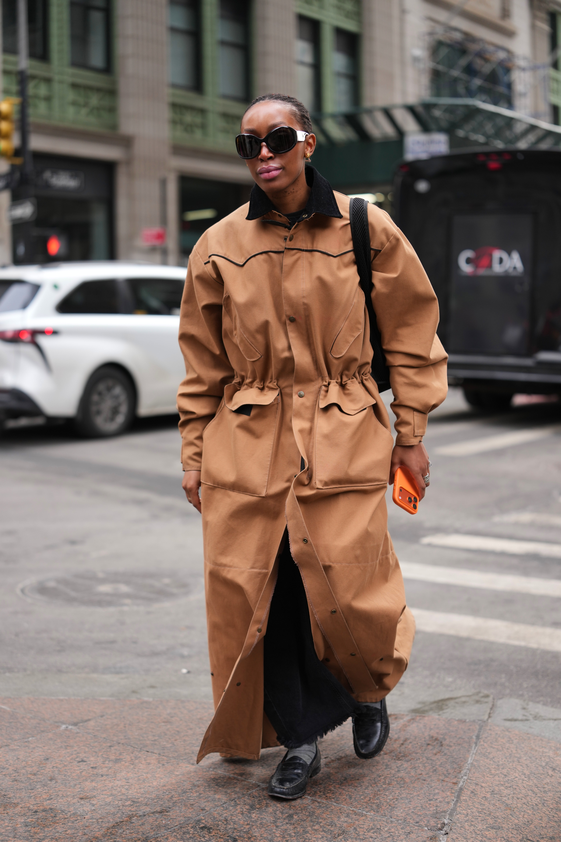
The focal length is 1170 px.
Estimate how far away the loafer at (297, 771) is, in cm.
281.4
